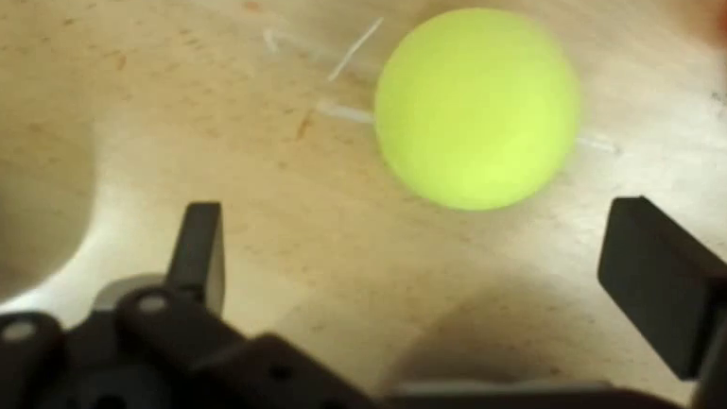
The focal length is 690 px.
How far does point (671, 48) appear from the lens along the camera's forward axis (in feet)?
0.77

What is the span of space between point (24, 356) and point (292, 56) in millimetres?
156

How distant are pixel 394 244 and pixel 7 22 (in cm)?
15.8

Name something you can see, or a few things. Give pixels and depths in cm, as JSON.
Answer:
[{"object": "yellow-green round fruit", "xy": [479, 109], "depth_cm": 18.4}]

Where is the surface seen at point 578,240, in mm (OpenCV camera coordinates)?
(80, 13, 267)

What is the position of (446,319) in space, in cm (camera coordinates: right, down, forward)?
(3.3, 4.7, 28.2)

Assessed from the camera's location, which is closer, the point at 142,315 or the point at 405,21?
the point at 142,315

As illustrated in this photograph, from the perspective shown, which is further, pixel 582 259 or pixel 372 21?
pixel 582 259

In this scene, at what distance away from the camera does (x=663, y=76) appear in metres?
0.24

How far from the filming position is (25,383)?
92 millimetres

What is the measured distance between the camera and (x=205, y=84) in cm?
23.6

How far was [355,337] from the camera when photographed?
285 millimetres

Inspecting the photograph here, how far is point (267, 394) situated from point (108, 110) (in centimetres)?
18.2

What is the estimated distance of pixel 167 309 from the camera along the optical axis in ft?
0.37

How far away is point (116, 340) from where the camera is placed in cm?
11.1

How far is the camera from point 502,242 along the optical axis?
0.875 feet

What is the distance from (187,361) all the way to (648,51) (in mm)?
196

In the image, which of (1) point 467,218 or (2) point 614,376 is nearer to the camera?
(1) point 467,218
